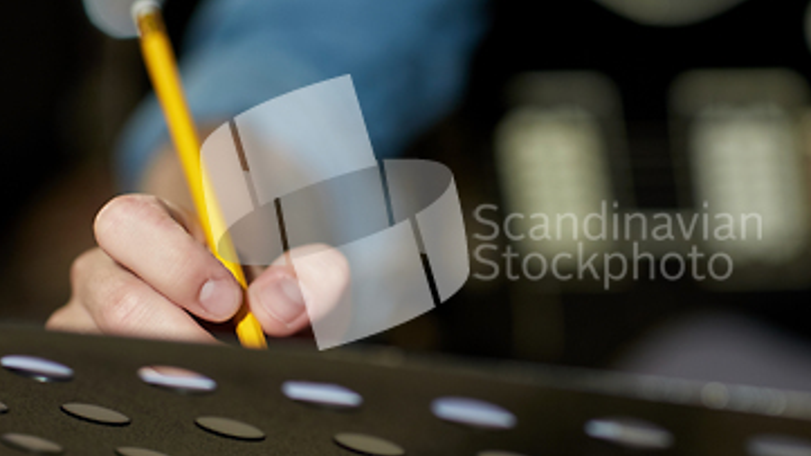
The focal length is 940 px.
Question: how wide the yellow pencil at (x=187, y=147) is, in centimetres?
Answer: 0.7 centimetres

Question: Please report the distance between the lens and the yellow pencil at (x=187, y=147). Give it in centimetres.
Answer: 37.9 centimetres

